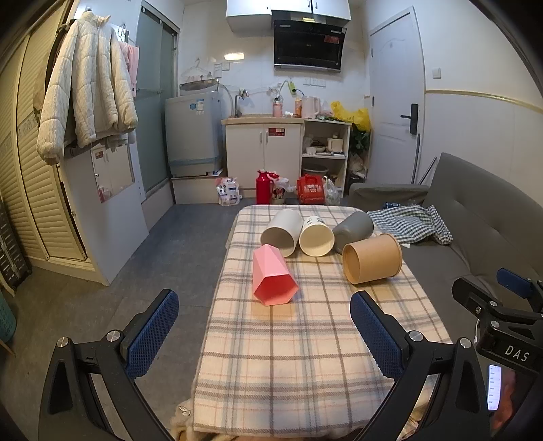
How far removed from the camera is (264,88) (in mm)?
1853

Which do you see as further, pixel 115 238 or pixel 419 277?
pixel 115 238

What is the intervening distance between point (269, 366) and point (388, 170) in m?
1.961

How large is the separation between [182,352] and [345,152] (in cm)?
212.1

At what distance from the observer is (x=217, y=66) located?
1717 millimetres

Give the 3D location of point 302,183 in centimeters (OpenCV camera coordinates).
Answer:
(35.4, -44.8, 184.9)

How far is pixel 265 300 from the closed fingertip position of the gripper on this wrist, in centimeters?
19.1

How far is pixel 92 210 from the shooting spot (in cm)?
84.4

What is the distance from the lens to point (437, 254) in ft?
2.343

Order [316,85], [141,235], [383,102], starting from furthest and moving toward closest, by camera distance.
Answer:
1. [316,85]
2. [383,102]
3. [141,235]

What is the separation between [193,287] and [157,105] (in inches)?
63.91

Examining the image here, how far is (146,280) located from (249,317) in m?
1.010

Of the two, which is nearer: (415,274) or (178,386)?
(178,386)

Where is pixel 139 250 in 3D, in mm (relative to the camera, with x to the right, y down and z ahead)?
(-885, 128, 1297)

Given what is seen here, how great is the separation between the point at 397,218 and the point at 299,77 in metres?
1.843

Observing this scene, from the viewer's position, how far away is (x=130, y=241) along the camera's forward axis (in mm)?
1233

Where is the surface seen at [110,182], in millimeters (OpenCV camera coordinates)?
(-922, -299, 988)

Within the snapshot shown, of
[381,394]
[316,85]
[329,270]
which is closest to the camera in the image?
[381,394]

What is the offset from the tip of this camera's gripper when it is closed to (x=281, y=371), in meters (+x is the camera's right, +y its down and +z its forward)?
(0.023, 0.138, 0.086)

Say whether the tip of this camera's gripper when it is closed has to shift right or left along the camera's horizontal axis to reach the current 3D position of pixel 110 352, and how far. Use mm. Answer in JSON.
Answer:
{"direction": "left", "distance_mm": 57}

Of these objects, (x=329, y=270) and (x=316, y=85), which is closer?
(x=329, y=270)

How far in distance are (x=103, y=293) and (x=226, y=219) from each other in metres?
1.103

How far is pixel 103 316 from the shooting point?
770 mm

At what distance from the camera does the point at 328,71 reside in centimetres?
170.9

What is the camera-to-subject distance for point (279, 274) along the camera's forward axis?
28.9 cm

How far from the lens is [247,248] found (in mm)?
447

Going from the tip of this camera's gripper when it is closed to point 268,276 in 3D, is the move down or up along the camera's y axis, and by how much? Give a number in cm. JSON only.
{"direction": "down", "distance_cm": 2.7}
